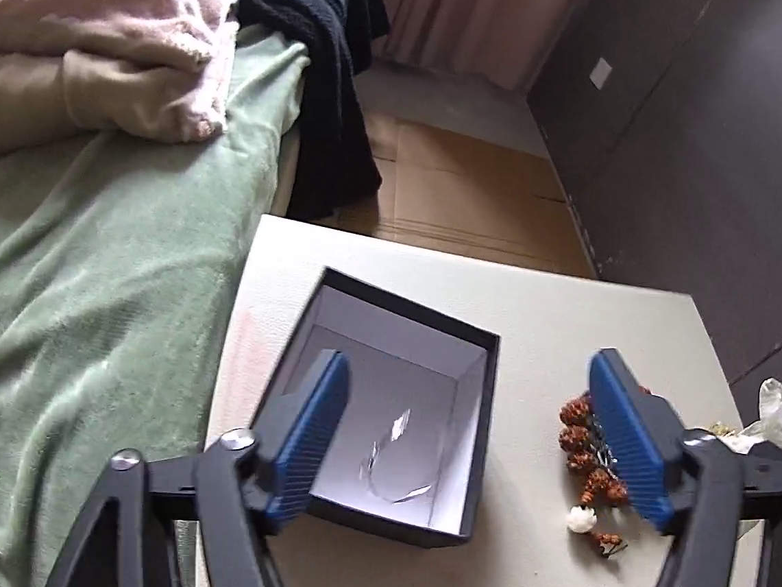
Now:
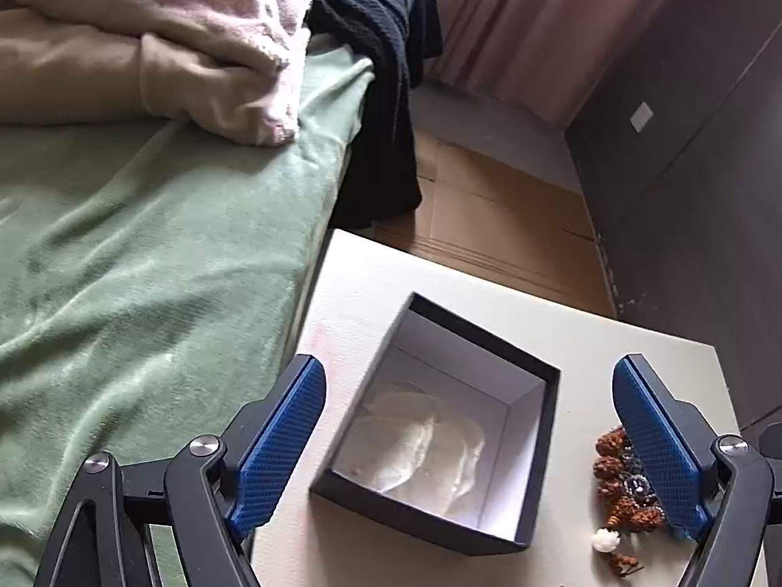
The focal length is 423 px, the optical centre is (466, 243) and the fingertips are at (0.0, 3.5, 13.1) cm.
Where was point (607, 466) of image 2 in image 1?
[573, 437]
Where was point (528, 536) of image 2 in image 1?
[471, 527]
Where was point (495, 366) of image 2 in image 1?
[426, 337]
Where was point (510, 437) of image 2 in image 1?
[458, 414]
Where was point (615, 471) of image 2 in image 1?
[584, 442]
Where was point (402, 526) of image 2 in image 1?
[346, 521]
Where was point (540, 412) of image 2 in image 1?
[482, 385]
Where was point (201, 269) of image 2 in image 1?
[130, 273]
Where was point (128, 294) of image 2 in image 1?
[63, 307]
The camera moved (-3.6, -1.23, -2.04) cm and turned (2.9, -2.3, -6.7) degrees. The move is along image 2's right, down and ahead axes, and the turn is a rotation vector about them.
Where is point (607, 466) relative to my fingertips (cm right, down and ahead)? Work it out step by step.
In image 1: (573, 437)
Lens distortion: too large to triangulate
Depth by eye ≈ 24.8 cm
Right of the camera ≈ 9.6 cm
Down from the camera ≈ 15.2 cm
From the fingertips = (right, down, depth) − fingertips = (9.6, 15.2, 24.8) − (0.0, 3.5, 13.1) = (9.6, 11.7, 11.7) cm
Between the fingers? no
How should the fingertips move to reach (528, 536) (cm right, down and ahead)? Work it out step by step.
In image 1: (471, 527)
Lens distortion: too large to triangulate
Depth by eye ≈ 16.3 cm
Right of the camera ≈ 2.9 cm
Down from the camera ≈ 13.8 cm
From the fingertips = (right, down, depth) − fingertips = (2.9, 13.8, 16.3) − (0.0, 3.5, 13.1) = (2.9, 10.3, 3.2) cm
Between the fingers? no
